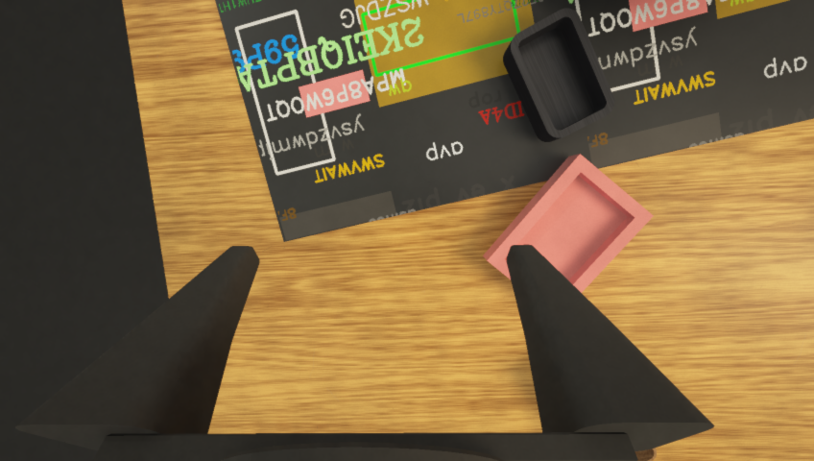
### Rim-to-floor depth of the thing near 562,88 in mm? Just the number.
15

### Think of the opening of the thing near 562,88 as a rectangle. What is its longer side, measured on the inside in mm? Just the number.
61

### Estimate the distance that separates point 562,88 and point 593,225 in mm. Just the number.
96

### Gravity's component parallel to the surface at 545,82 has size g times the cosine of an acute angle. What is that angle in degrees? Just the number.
90

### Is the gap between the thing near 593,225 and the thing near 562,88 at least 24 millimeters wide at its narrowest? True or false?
false

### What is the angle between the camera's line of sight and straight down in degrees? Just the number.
8

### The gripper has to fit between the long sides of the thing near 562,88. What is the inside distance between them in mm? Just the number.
35

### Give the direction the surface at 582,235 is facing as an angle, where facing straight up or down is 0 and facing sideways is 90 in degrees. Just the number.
0

